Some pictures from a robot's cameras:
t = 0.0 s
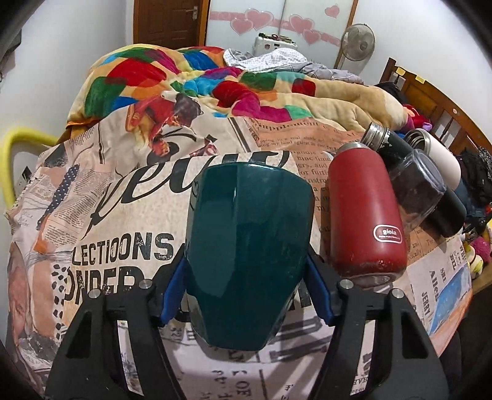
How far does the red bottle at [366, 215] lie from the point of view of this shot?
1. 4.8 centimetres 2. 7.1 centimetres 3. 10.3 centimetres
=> 3
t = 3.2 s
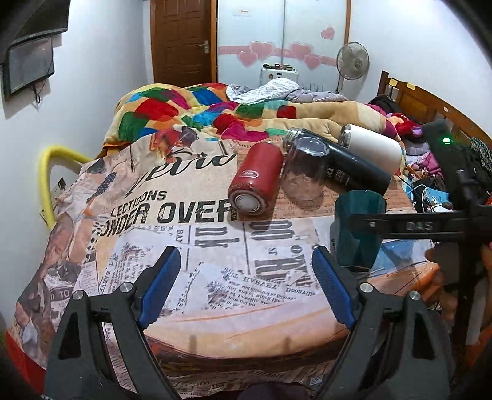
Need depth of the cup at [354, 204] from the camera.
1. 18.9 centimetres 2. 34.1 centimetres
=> 1
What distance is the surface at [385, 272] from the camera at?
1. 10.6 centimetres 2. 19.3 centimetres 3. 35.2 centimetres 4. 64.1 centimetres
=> 2
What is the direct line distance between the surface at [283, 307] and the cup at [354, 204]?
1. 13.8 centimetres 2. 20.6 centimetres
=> 1
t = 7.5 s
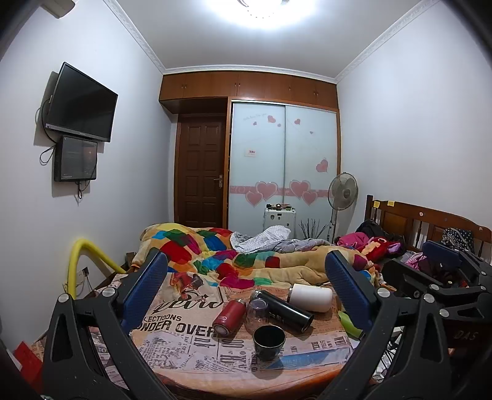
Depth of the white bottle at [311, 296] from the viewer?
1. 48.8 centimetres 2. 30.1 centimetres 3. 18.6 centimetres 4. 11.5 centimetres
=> 1
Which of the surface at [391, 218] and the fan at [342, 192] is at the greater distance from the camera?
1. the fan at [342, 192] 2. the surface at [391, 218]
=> 1
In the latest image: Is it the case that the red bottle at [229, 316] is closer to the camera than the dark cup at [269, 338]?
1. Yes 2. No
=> 2
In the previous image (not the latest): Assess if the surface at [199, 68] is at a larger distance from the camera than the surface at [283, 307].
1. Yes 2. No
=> 1
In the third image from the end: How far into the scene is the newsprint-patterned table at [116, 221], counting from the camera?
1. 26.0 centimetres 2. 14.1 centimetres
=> 2
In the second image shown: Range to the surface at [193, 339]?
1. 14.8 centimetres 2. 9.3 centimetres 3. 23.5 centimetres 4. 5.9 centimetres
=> 1
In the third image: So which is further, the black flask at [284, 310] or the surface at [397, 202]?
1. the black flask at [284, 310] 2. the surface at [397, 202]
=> 2
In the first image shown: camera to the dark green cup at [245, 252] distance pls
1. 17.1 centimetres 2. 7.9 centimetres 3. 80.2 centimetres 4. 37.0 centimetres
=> 2
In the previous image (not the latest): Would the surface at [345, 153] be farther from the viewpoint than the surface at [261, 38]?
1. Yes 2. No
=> 2
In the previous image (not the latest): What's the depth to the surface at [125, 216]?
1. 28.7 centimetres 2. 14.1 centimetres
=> 1
